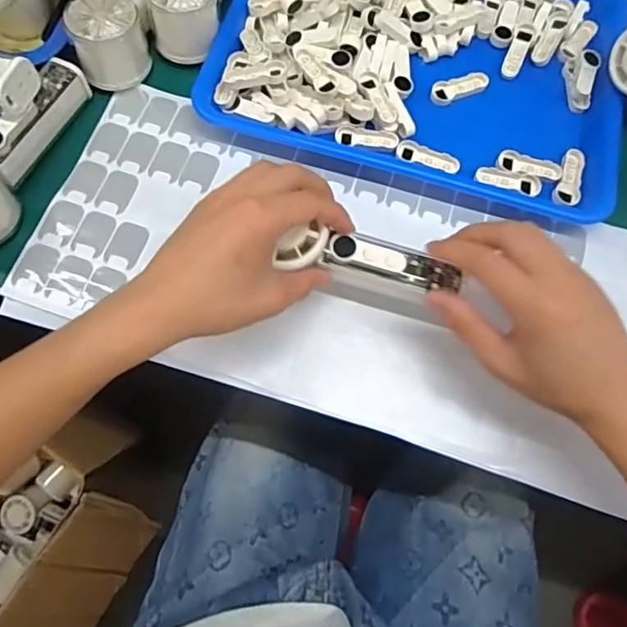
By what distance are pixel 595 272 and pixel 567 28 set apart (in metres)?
0.217

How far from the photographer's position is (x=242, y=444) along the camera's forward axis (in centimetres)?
57.9

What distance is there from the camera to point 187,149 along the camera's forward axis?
0.424m

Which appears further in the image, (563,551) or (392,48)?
(563,551)

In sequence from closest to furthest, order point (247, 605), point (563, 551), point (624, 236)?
1. point (624, 236)
2. point (247, 605)
3. point (563, 551)

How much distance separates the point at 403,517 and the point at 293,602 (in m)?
0.115

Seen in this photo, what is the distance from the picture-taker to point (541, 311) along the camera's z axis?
29.8 cm

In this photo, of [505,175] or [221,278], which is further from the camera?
[505,175]

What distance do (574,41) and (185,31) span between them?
343mm

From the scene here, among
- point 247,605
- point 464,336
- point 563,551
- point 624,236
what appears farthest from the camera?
point 563,551

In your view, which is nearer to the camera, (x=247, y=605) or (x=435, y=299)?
(x=435, y=299)

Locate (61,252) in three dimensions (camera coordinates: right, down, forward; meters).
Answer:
(-0.185, -0.048, 0.404)

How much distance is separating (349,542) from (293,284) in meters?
0.363

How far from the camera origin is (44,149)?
0.415 meters

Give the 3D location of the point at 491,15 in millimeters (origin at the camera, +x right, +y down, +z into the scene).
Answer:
(162, -270, 450)

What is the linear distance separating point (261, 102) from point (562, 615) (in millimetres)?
1040

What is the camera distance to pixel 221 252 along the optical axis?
0.293m

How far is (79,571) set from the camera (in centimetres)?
70.3

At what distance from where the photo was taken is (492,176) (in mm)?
419

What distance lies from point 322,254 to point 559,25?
31.0 cm

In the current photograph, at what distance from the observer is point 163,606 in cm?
53.3

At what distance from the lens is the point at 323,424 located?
0.613m

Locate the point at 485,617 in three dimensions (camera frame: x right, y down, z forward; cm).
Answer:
(13.5, 22.9, 47.9)
